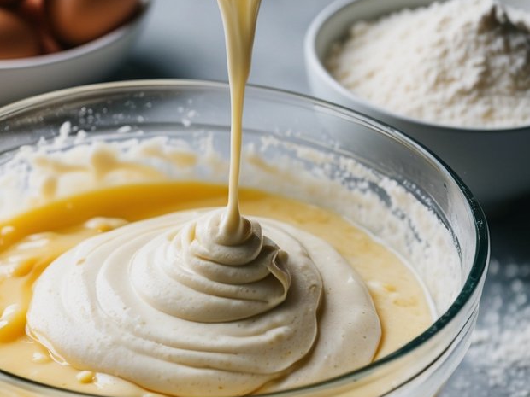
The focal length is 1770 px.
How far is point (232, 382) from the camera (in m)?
0.657
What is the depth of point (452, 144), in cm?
80.9
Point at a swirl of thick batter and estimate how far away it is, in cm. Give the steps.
Location: (205, 306)
Endpoints: (33, 300), (376, 316)
Span in the image = √((376 − 33)² + (316 − 300)²) = 343 px
Physical span ≈ 13.2 cm
Distance = focal length × physical span / span in the image = 1770 × 13.2 / 343 = 68.1 cm
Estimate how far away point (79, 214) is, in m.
0.793
